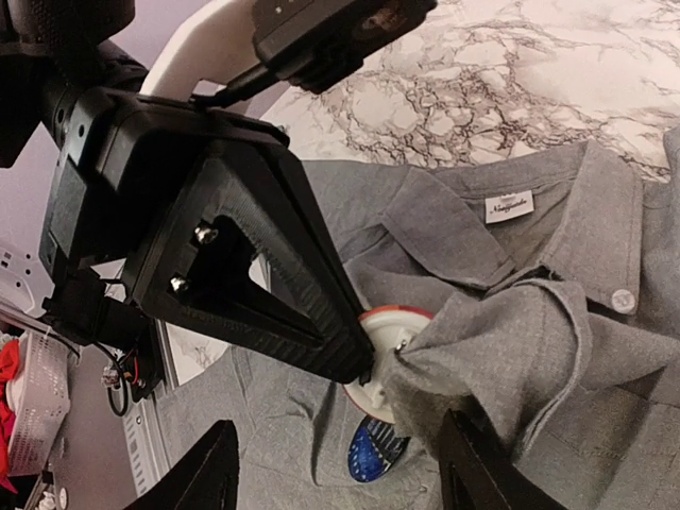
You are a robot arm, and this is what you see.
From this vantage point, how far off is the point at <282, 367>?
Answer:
~0.264 m.
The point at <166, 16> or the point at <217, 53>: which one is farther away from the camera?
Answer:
The point at <166, 16>.
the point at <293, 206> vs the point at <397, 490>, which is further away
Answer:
The point at <397, 490>.
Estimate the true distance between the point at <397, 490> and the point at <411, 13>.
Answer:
~0.226 m.
